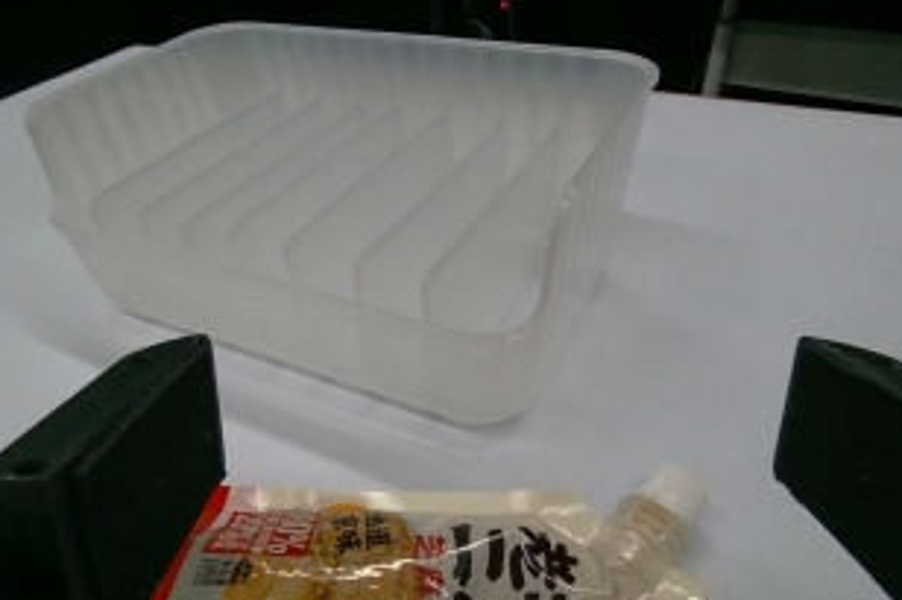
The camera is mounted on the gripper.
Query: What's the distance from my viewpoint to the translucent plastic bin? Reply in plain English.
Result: Depth: 22.9 cm.
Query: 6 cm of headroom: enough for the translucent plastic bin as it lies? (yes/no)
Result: No.
